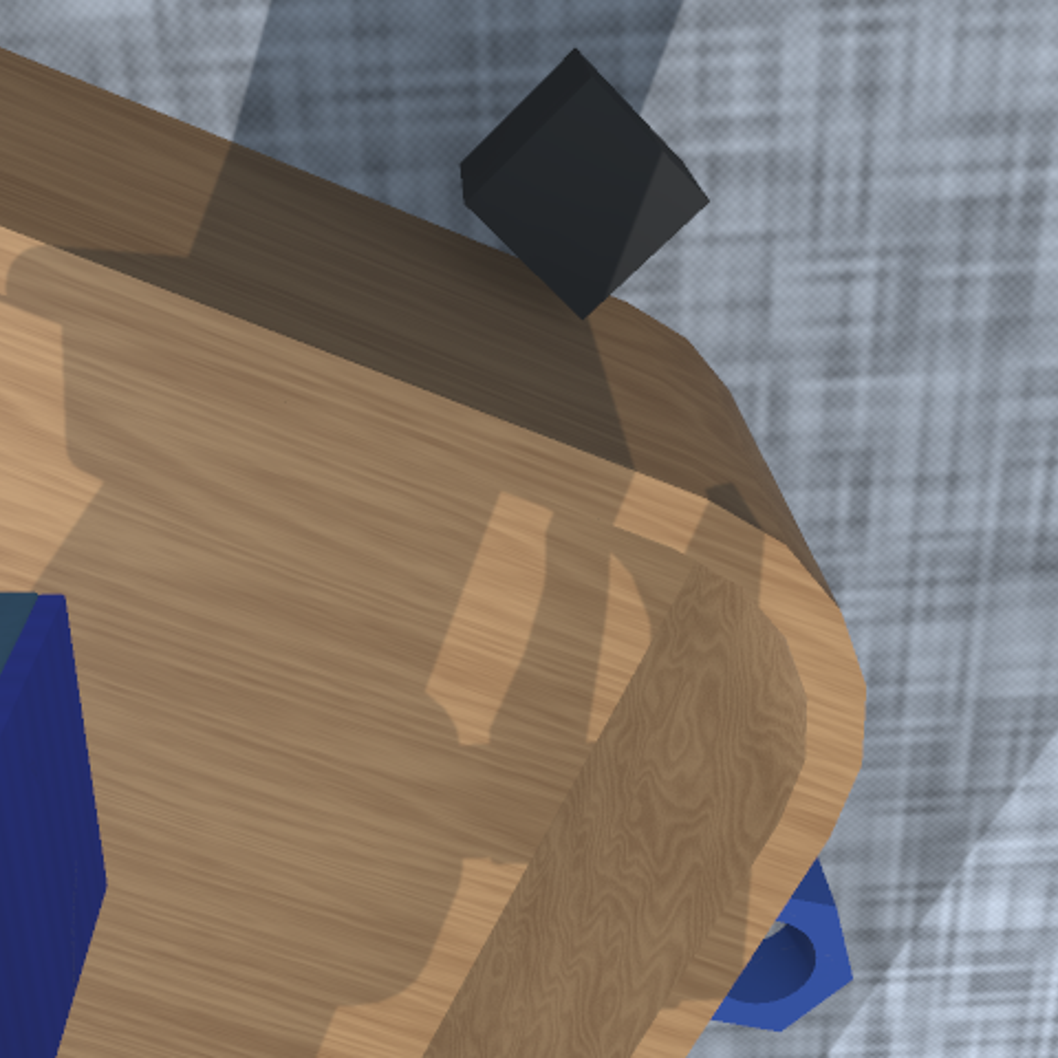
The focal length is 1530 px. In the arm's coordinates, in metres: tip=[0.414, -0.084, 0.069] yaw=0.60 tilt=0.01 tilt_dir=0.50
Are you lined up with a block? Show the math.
Block: pixel (578, 186)
Where the gripper would land: (505, 201)
Gap right in the picture ≈ 0.010 m
Gap up in the picture ≈ 0.002 m
Picture right, in the arm's axes = (cos(yaw), sin(yaw)) = (cos(0.60), sin(0.60)) = (0.825, 0.565)
Picture up, in the arm's axes = (-sin(yaw), cos(yaw)) = (-0.565, 0.825)
Move = gap right × picture right + gap up × picture up = 0.010 × (0.825, 0.565) + 0.002 × (-0.565, 0.825) = (0.007, 0.007) m
New position = tip + move = (0.414, -0.084) + (0.007, 0.007) = (0.421, -0.077) m
Length of the move = √(0.007² + 0.007²) = 0.010 m
Lined up (within 0.02 m)? 0.010 < 0.02, so yes
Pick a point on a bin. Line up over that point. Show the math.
Bin: pixel (241, 571)
Where the gripper would land: (505, 201)
Gap right in the picture ≈ -0.046 m
Gap up in the picture ≈ -0.070 m
Picture right, in the arm's axes = (cos(yaw), sin(yaw)) = (cos(0.60), sin(0.60)) = (0.825, 0.565)
Picture up, in the arm's axes = (-sin(yaw), cos(yaw)) = (-0.565, 0.825)
Move = gap right × picture right + gap up × picture up = -0.046 × (0.825, 0.565) + (-0.070) × (-0.565, 0.825) = (0.002, -0.084) m
New position = tip + move = (0.414, -0.084) + (0.002, -0.084) = (0.416, -0.168) m
Length of the move = √(0.002² + (-0.084)²) = 0.084 m
Already lined up (within 0.02 m)? 0.084 ≥ 0.02, so no
